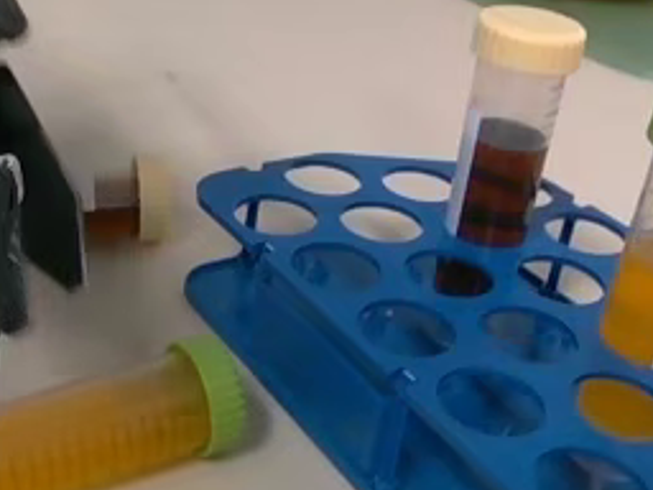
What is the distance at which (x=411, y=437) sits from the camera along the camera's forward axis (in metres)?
0.281

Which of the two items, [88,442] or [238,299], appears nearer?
[88,442]

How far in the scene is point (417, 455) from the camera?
28.4 centimetres

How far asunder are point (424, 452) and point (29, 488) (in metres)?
0.106

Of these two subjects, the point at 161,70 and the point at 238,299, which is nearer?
the point at 238,299

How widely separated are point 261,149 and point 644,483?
0.900ft

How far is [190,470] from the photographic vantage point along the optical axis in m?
0.290

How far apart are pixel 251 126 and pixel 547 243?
7.92 inches

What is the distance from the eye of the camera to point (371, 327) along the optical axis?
29.6cm

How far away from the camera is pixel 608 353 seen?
0.292 m

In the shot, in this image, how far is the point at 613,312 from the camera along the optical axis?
0.293 m

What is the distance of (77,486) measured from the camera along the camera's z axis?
26.5cm

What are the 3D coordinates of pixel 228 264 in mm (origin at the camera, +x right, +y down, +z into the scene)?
(-37, 7, 377)

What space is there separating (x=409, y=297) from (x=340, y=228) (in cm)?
4.2

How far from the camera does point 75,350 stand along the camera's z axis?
32.8 centimetres

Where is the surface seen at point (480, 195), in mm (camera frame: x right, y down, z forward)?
(49, -16, 328)

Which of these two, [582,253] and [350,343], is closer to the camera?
[350,343]

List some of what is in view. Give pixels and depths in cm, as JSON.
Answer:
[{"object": "small brown tube", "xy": [126, 200], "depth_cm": 37.2}]
